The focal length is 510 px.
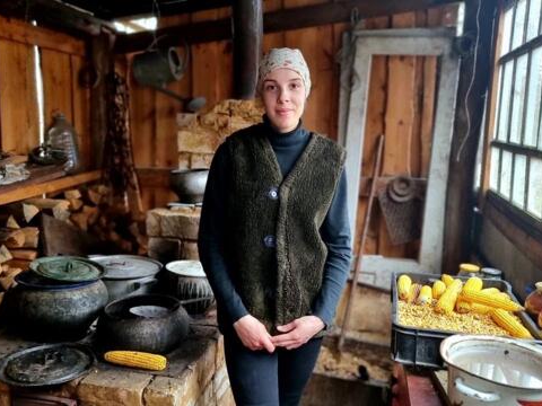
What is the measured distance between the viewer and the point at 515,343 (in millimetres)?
1713

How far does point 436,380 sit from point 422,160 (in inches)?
101

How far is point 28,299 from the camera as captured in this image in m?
2.23

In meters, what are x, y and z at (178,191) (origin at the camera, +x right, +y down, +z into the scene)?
(-0.61, -0.08, 3.34)

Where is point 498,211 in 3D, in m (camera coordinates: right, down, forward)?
(1.54, 0.06, 3.46)

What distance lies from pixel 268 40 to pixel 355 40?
2.46 feet

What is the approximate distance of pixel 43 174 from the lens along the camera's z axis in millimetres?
3597

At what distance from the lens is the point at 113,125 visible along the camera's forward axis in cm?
466

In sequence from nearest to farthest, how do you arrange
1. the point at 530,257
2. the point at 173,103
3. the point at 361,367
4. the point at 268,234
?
the point at 268,234, the point at 530,257, the point at 361,367, the point at 173,103

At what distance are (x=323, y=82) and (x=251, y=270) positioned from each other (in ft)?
9.61

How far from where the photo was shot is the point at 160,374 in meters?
2.06

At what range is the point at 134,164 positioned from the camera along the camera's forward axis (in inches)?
190

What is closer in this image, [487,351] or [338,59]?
[487,351]

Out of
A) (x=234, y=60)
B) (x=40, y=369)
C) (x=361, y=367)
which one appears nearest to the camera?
(x=40, y=369)

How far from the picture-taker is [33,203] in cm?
361

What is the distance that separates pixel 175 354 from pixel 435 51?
309 centimetres

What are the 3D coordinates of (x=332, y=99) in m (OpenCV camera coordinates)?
(0.52, -0.88, 4.31)

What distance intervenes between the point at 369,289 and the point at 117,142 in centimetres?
264

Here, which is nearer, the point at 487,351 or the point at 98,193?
the point at 487,351

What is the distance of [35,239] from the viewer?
334 cm

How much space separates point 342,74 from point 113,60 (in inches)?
81.8

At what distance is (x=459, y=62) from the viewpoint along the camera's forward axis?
157 inches

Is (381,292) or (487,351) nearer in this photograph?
(487,351)
